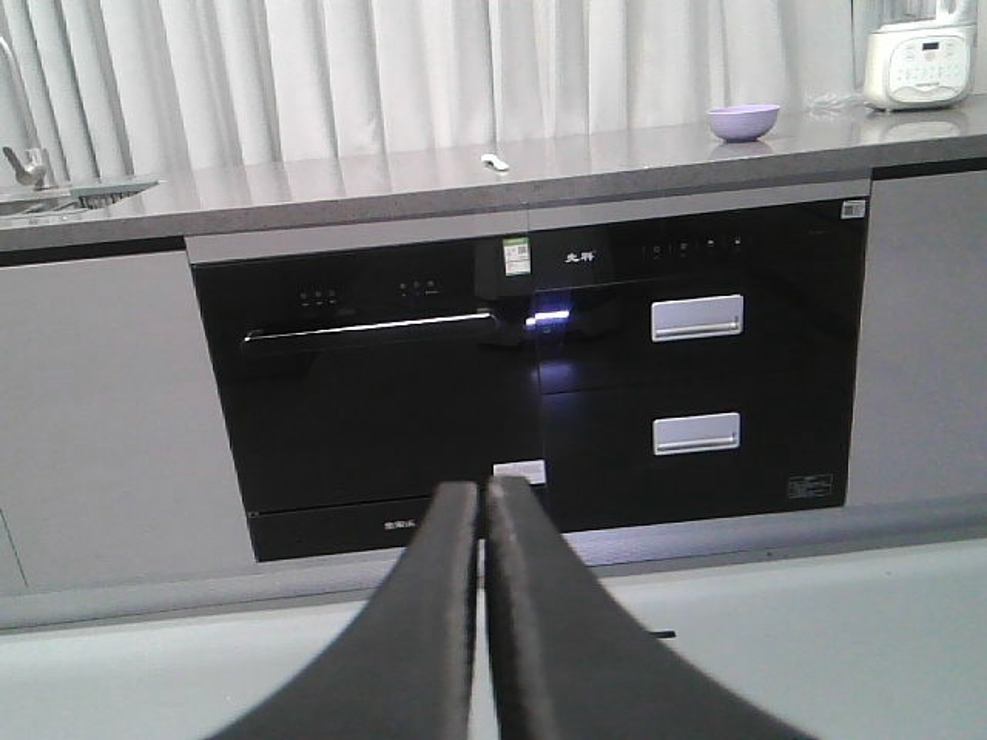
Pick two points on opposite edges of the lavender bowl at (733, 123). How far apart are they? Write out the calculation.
True size ≈ 11.1 cm
Opposite edges: (710, 123), (773, 123)
Size in pixels = 773 - 710 = 63 px
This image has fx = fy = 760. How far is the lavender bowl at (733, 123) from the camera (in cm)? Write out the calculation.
Depth = focal length · true size / size in pixels = 760 · 11.1 / 63 = 133.9 cm
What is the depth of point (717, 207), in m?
1.315
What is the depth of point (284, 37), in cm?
179.0
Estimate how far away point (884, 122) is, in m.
1.502
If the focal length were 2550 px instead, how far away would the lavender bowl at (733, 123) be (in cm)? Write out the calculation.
Depth = focal length · true size / size in pixels = 2550 · 11.1 / 63 = 449.3 cm
